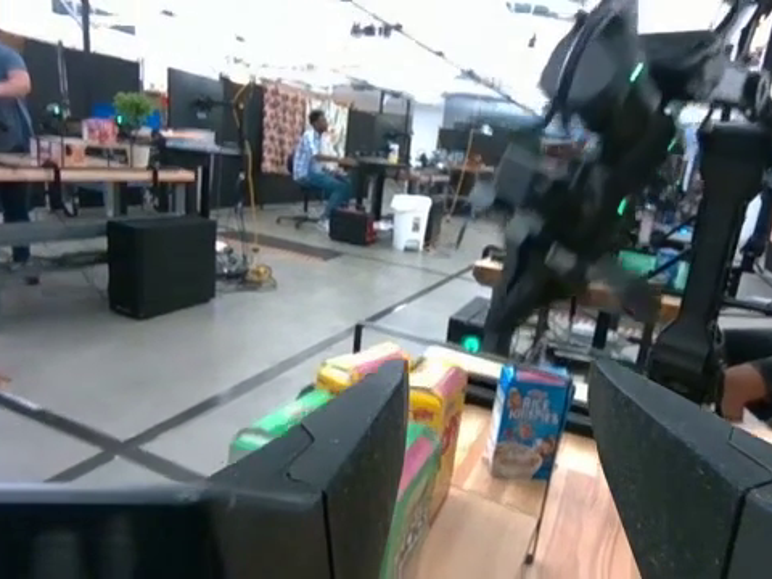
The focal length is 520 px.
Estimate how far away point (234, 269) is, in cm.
401.0
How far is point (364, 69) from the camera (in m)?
5.393
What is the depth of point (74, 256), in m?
3.439
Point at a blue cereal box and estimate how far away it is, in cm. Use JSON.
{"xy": [536, 391], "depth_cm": 56.3}
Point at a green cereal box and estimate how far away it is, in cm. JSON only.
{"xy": [410, 521], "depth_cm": 30.2}
